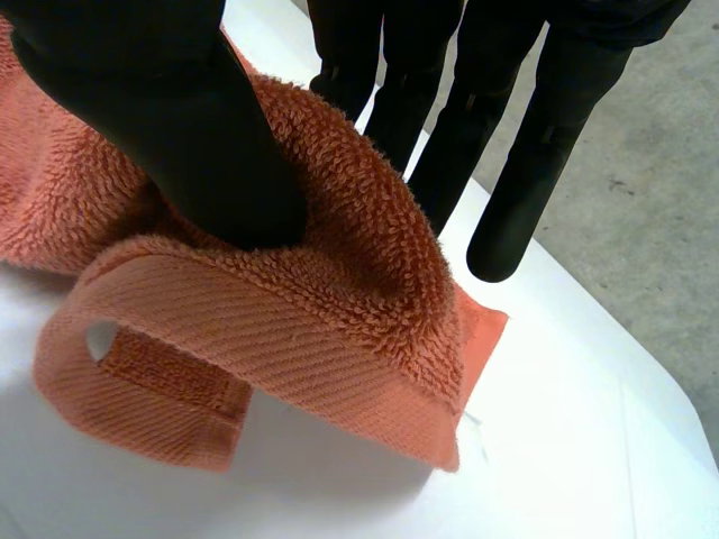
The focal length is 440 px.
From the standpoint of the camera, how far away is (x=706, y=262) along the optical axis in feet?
1.55

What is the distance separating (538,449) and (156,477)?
19.1cm

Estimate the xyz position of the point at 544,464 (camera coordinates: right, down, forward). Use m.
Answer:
(0.096, 0.101, 0.223)

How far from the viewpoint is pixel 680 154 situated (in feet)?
1.50

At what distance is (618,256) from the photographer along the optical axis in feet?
1.67

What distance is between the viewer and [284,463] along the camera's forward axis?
5.28 inches

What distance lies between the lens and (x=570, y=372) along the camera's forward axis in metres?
0.33

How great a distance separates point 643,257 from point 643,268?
0.01m

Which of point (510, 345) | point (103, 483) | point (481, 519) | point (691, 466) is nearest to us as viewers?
point (103, 483)

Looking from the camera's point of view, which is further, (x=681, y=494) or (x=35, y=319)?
(x=681, y=494)

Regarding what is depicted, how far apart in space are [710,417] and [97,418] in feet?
2.11

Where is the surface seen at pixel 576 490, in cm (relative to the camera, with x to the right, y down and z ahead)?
(11.4, 11.5, 22.5)

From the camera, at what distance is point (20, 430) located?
0.327 ft

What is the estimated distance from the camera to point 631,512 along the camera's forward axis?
0.24 meters

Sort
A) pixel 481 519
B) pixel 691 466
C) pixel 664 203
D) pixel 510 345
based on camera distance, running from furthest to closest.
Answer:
pixel 664 203
pixel 691 466
pixel 510 345
pixel 481 519

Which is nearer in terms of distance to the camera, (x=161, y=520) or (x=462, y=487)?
(x=161, y=520)

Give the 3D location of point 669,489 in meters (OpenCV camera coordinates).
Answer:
(0.213, 0.152, 0.298)

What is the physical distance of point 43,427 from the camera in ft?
0.34

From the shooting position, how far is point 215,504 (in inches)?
4.50

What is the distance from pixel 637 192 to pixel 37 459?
556 millimetres

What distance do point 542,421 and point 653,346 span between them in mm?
364

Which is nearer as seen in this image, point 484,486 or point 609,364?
point 484,486

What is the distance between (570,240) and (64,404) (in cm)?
53.9
